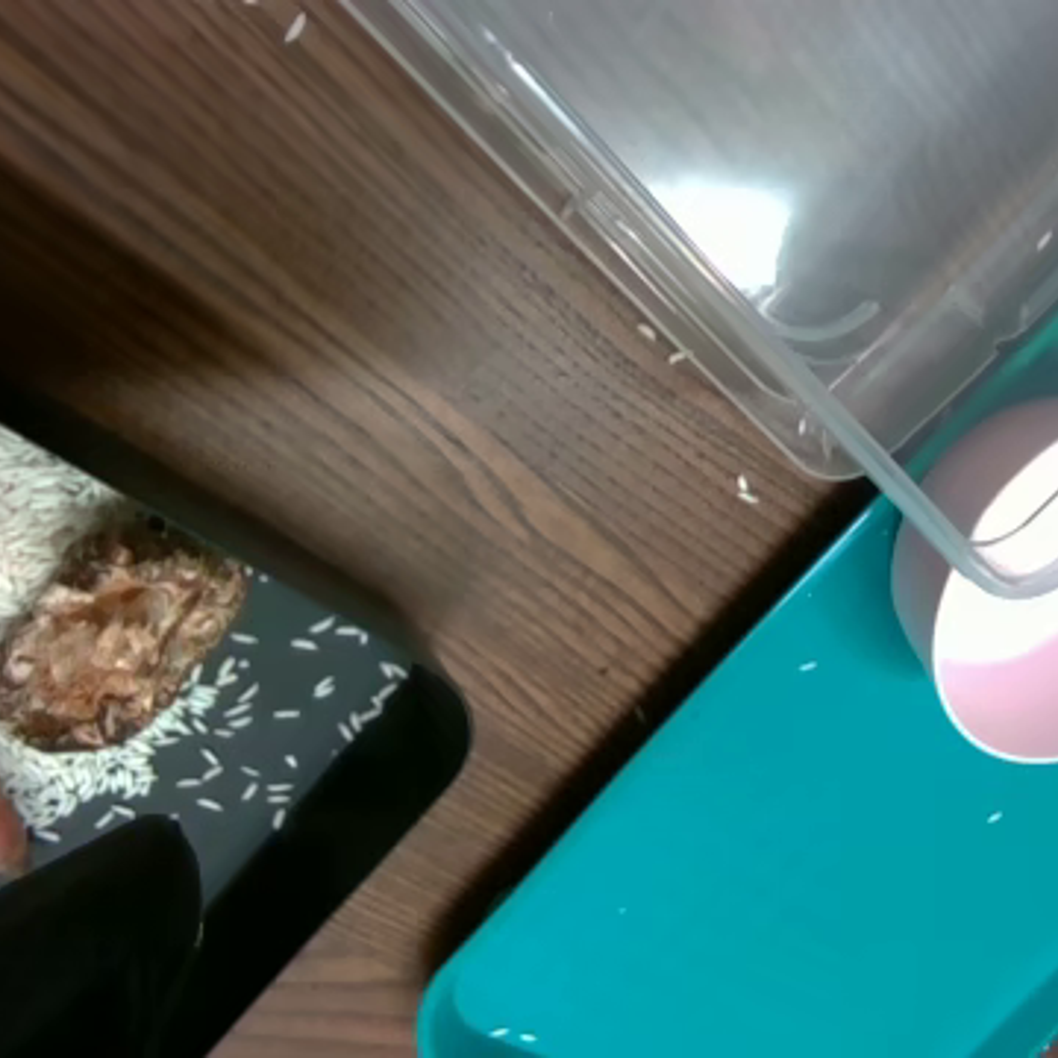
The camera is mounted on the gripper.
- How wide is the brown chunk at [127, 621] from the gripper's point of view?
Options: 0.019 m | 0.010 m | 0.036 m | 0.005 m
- 0.036 m
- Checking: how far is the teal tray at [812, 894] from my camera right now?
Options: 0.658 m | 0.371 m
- 0.371 m
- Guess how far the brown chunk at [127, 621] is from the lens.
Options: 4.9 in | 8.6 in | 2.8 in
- 8.6 in
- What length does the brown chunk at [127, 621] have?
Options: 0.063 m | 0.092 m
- 0.063 m
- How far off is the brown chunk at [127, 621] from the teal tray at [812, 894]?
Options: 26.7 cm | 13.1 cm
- 26.7 cm
